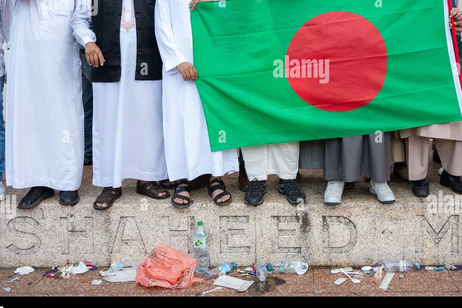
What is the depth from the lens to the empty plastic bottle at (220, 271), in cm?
383.6
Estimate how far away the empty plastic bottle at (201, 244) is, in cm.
384.2
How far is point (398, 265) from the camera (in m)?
3.854
